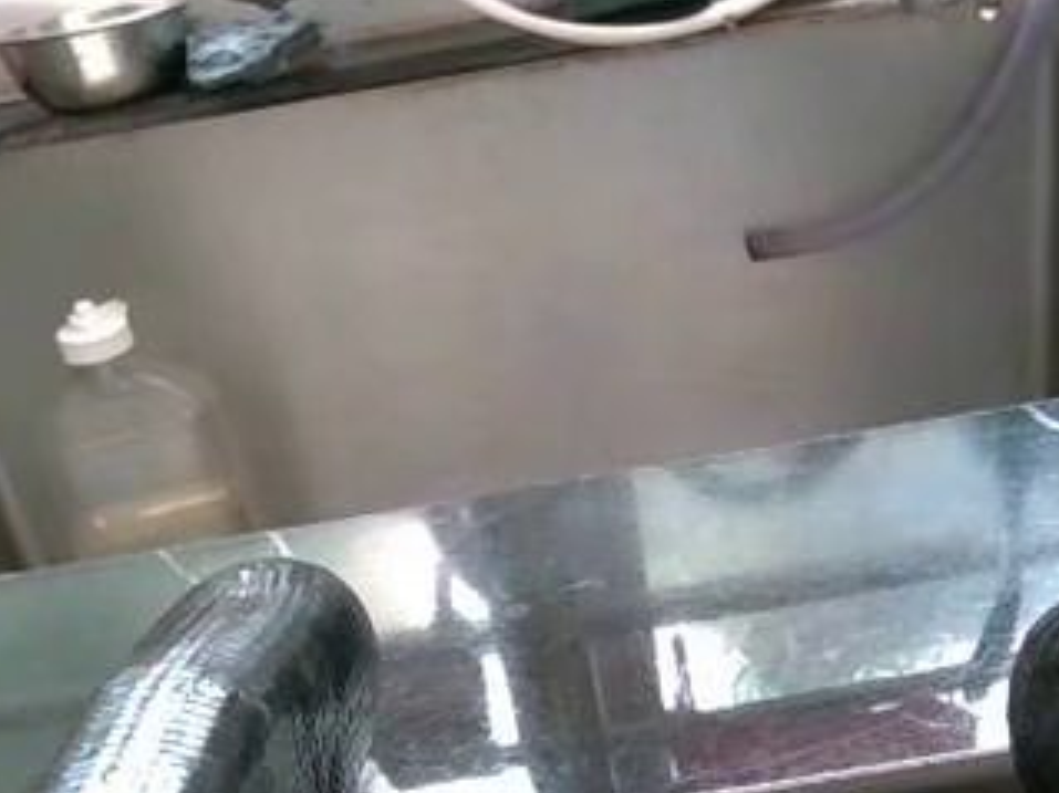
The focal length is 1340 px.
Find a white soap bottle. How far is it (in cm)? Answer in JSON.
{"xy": [141, 452], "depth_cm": 56.3}
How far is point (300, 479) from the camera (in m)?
0.66
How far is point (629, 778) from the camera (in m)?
0.14
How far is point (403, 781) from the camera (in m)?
0.14
